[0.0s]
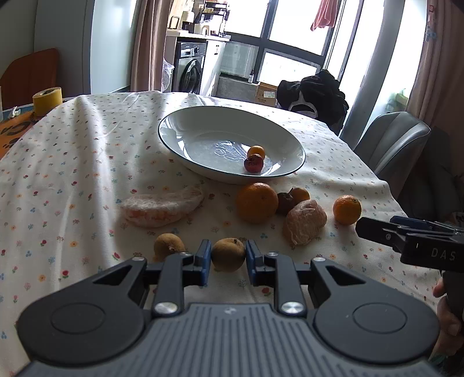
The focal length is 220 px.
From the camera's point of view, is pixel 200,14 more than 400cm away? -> No.
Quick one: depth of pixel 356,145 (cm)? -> 116.2cm or so.
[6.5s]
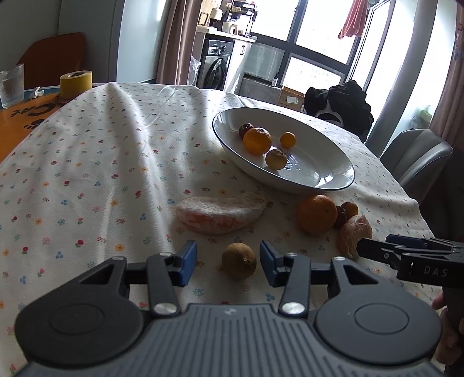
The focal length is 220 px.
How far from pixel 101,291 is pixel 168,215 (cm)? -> roughly 12.7cm
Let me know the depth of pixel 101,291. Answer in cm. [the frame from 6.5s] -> It's about 5.9cm away.
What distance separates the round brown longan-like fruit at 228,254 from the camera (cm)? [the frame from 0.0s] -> Around 12.4cm.
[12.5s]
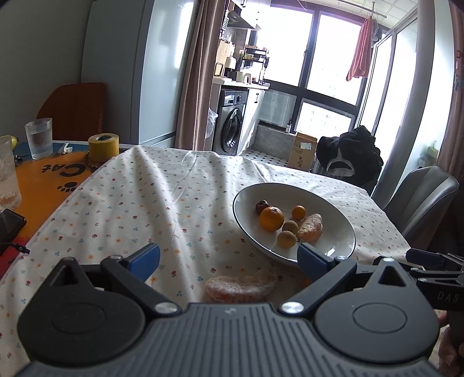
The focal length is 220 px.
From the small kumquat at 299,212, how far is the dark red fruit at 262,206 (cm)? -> About 7.0cm, straight-line.
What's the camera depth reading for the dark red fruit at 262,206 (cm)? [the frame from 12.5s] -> Estimated at 35.2cm.
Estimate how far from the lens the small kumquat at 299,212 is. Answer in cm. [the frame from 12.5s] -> Maybe 36.3cm.
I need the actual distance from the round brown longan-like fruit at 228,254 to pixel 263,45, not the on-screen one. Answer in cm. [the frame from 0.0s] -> Approximately 287.9cm.
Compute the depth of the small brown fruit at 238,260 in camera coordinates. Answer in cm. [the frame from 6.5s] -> Roughly 14.8cm from the viewpoint.
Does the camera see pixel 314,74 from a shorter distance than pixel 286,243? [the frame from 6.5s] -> No.
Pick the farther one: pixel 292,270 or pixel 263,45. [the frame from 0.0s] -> Pixel 263,45.
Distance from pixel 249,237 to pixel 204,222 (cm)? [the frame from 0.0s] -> Looks like 4.6cm.
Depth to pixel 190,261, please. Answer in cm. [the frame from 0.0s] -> Estimated at 10.0cm.
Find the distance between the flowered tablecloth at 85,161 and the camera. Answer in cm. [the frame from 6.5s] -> The depth is 20.9cm.
